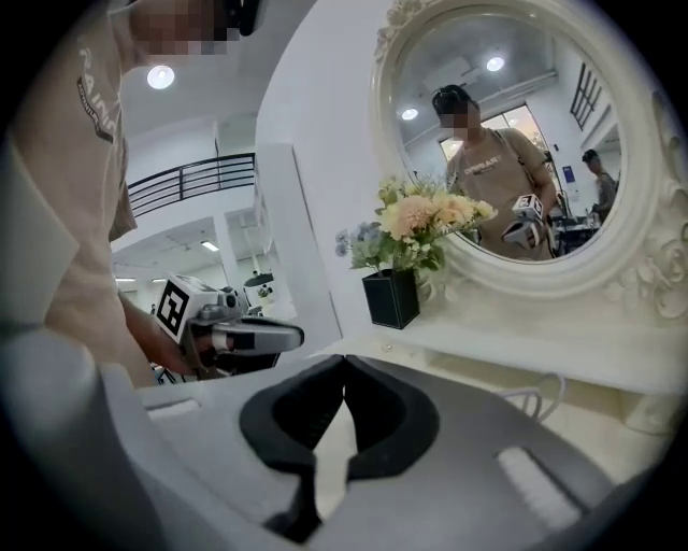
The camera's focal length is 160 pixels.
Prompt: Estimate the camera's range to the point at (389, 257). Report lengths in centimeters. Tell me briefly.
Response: The point at (389, 257) has a depth from the camera of 44 centimeters.

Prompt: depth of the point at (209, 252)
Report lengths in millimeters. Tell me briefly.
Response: The point at (209, 252) has a depth from the camera of 3893 millimeters.

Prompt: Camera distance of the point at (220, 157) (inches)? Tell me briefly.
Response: Seen from the camera, the point at (220, 157) lies at a depth of 94 inches.

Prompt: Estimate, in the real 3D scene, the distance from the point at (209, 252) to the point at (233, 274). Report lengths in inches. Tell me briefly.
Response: Straight-line distance, the point at (209, 252) to the point at (233, 274): 97 inches.

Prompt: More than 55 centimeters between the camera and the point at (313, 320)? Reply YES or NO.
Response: YES.

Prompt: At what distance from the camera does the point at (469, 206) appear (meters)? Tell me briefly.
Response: From the viewpoint of this photo, the point at (469, 206) is 0.19 meters away.

